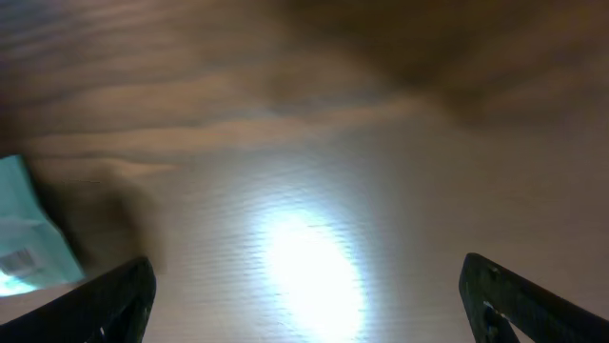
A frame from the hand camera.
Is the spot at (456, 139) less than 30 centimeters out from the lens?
yes
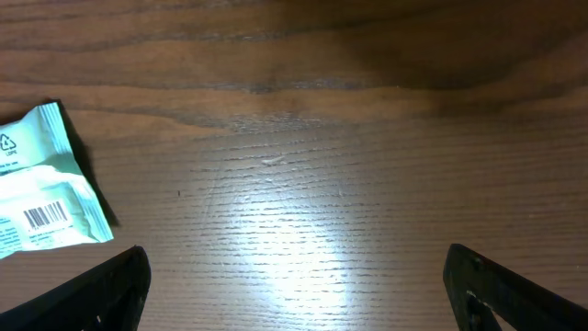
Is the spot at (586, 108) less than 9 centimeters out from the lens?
no
